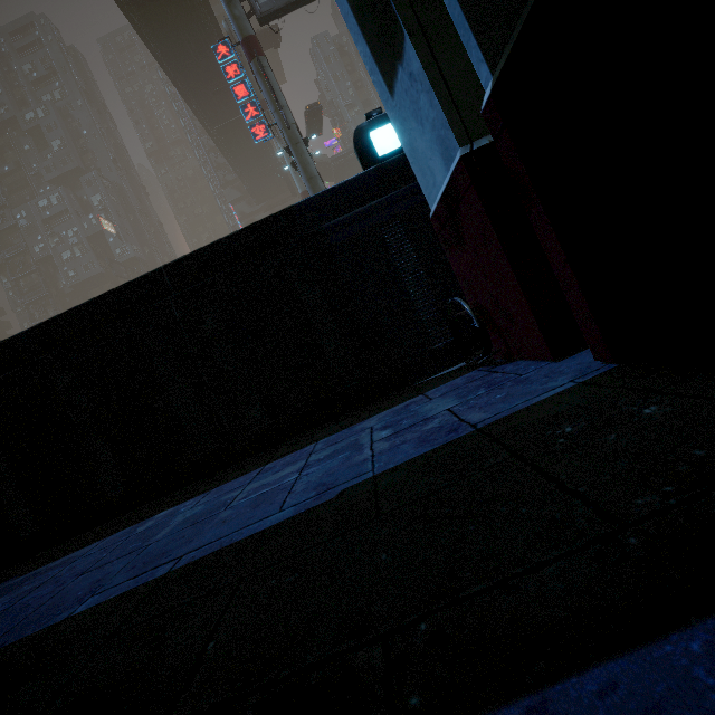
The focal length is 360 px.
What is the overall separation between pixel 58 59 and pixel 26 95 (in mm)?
8098

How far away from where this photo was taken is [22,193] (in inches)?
2402

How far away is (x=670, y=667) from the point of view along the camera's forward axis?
0.37m

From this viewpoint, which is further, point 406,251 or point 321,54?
point 321,54

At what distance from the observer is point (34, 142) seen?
59.9 m

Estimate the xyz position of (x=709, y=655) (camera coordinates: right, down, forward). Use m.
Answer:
(0.36, 0.30, 0.36)

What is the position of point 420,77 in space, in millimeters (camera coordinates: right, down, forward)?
(326, -1446, 1848)

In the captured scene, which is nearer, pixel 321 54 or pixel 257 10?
pixel 257 10

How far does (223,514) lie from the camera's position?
1.76 metres

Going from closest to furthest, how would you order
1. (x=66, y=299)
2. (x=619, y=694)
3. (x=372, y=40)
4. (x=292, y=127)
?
(x=619, y=694)
(x=372, y=40)
(x=292, y=127)
(x=66, y=299)

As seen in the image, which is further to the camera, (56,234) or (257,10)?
(56,234)

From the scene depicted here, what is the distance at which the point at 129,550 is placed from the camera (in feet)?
6.30

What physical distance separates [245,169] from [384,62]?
52.2 m

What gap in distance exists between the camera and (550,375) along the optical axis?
1.58 m

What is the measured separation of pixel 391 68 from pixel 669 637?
2683 millimetres

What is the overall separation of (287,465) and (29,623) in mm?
1257

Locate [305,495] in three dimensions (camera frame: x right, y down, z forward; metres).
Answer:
(-0.21, 0.57, 1.48)

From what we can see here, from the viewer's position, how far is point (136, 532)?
2299 mm

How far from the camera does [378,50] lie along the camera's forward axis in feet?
7.25

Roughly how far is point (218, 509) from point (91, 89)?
94.4m

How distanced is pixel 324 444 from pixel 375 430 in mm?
468

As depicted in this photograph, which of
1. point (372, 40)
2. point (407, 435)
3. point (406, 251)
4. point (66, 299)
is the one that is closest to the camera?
point (407, 435)

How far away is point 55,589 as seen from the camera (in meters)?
1.81
